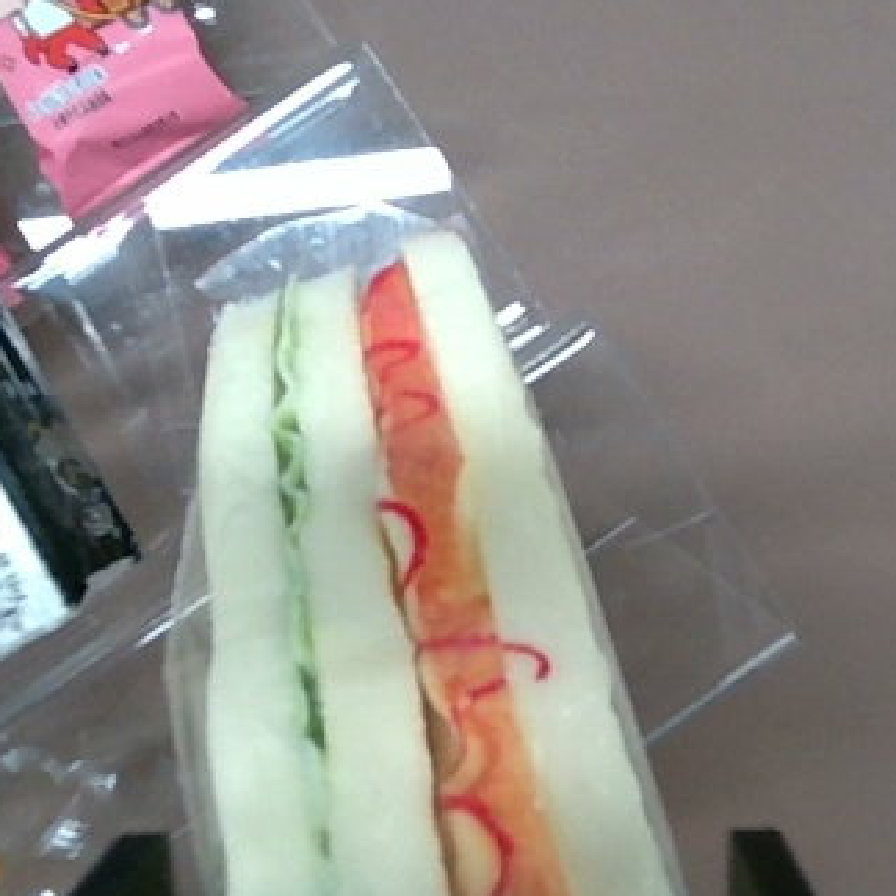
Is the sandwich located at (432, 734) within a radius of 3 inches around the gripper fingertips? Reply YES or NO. YES
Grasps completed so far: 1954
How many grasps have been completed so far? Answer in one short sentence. So far, 1954 grasps have been completed.
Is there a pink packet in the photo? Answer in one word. Yes
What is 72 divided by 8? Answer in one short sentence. 72 divided by 8 is 9.
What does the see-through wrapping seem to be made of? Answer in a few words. Clear plastic
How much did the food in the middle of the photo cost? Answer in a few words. Can't tell from the photo
